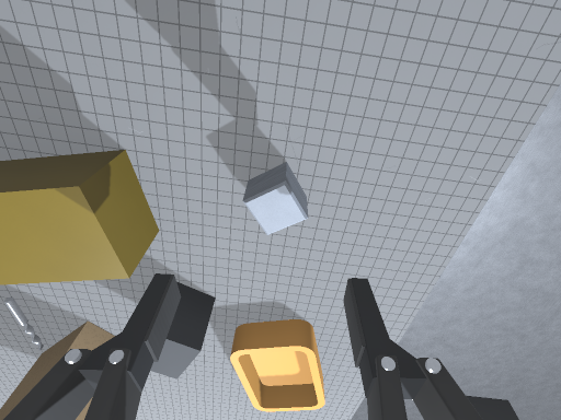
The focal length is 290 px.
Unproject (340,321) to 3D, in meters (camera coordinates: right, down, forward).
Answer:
(0.051, 0.094, 0.248)

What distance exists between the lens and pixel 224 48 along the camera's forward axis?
0.138 metres

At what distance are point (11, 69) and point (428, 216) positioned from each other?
9.63 inches

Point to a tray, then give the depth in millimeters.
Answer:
(278, 370), 288 millimeters

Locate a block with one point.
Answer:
(185, 331)

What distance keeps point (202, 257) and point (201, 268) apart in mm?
11

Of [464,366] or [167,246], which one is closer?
[167,246]

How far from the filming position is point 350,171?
0.561 ft

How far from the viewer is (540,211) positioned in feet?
3.777

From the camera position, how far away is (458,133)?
0.157m

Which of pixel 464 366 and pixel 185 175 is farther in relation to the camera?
pixel 464 366

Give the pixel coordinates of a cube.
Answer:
(276, 199)

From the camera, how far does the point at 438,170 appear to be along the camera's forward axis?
0.169m

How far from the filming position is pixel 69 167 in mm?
153

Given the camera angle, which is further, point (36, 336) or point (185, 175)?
point (36, 336)

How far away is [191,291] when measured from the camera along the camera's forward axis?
8.99 inches

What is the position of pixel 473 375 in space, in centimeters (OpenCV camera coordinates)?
(120.5, 103.5, 182.1)

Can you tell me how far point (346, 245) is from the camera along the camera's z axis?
0.202 meters

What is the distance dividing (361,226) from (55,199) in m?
0.169

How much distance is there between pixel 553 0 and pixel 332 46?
3.68 inches
